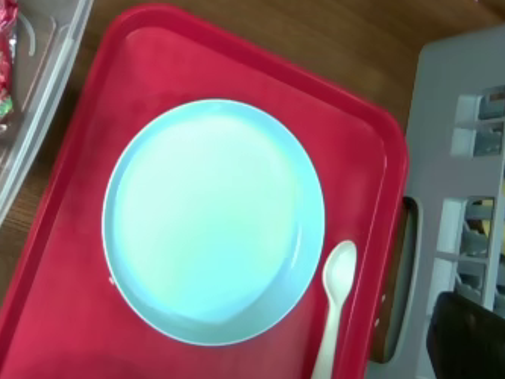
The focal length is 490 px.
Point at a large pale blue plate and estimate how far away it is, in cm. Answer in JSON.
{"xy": [213, 205], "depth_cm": 39.4}
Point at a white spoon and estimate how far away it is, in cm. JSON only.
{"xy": [340, 263], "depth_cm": 42.4}
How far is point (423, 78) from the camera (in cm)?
49.0
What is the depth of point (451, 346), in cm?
8.8
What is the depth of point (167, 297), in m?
0.371
